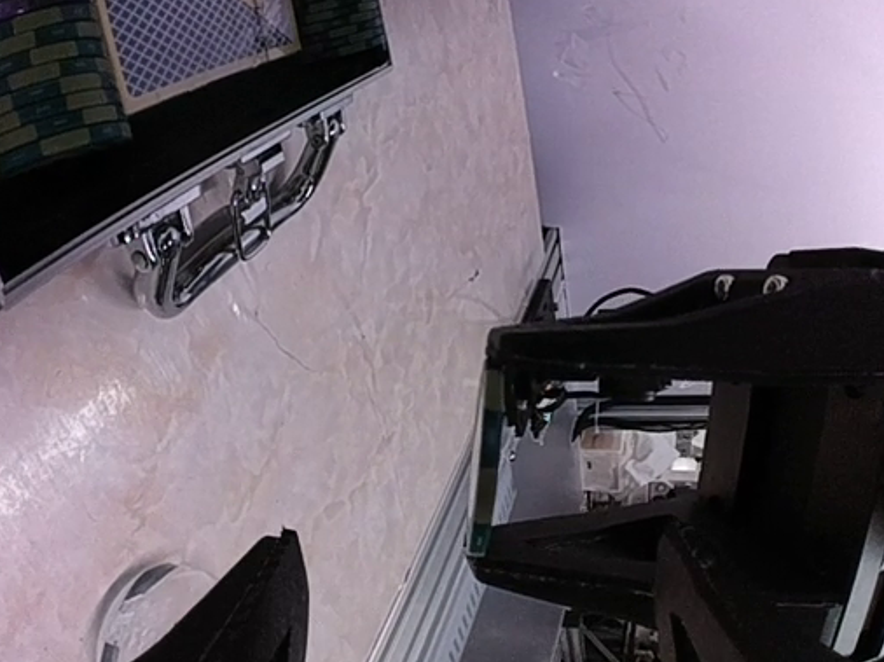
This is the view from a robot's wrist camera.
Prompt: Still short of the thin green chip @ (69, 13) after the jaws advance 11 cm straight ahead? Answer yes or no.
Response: No

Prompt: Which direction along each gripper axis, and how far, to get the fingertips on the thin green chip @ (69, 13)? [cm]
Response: left: 7.9, then up: 8.8, then forward: 4.4

